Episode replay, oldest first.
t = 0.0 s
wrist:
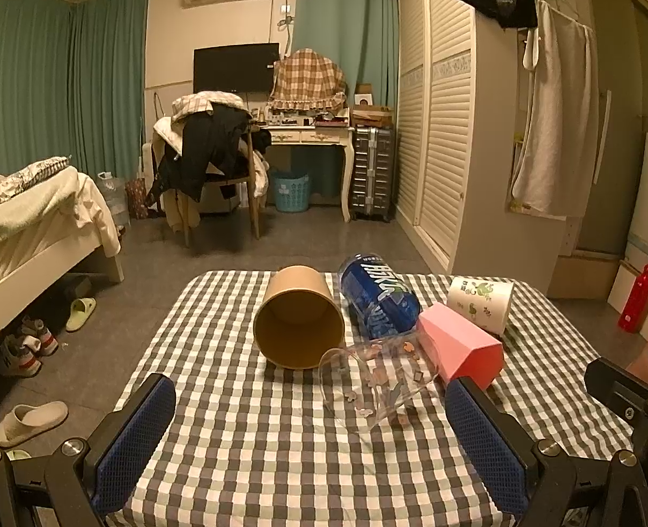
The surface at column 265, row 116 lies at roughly 2.4 metres from the camera.
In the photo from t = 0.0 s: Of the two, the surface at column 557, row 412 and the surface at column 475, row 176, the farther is the surface at column 475, row 176.
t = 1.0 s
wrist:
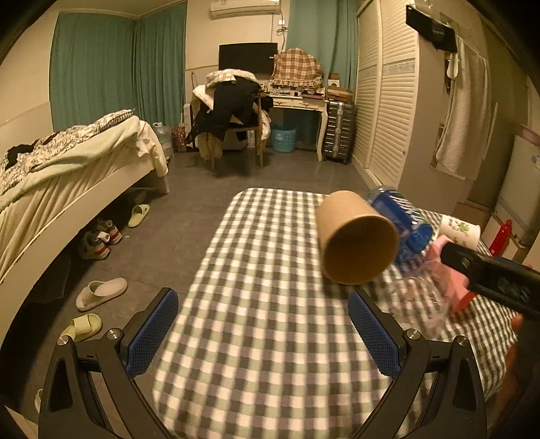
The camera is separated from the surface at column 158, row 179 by 1.4 metres.
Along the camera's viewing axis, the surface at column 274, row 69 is 1.9 metres out.
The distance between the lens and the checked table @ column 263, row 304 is 0.2 metres.
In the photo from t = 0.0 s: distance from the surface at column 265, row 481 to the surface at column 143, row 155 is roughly 2.9 metres
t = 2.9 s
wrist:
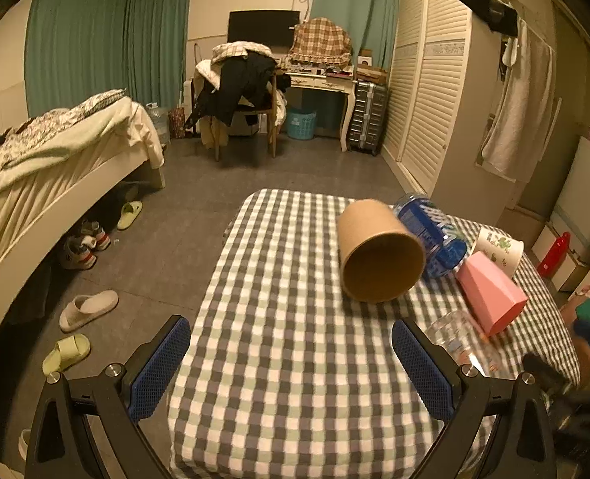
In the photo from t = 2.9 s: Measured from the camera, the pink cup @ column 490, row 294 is 0.2 metres away.
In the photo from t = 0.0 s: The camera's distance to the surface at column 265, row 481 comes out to 0.2 metres.
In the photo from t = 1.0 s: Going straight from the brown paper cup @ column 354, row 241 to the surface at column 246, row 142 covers 2.3 metres.
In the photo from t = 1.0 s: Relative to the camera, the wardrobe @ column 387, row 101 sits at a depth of 1.2 metres.
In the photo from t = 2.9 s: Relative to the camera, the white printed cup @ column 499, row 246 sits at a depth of 0.3 metres.
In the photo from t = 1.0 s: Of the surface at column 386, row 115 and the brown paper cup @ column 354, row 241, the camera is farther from the surface at column 386, row 115.
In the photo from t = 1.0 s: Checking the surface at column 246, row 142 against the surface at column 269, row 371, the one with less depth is the surface at column 269, row 371.
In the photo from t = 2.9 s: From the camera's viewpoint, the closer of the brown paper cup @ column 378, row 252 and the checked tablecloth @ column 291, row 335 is the checked tablecloth.
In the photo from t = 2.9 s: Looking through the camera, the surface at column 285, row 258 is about 0.3 metres away.
